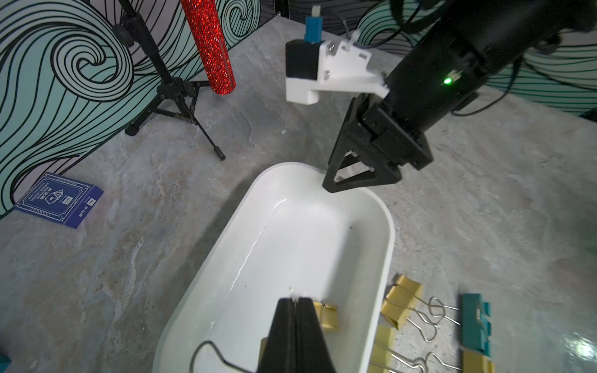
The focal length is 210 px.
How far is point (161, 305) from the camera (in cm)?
24.9
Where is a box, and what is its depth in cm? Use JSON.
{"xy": [61, 200], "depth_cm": 29.7}
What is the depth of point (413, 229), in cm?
28.4
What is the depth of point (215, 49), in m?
0.28
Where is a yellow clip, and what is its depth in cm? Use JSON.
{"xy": [396, 314], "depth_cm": 22.2}
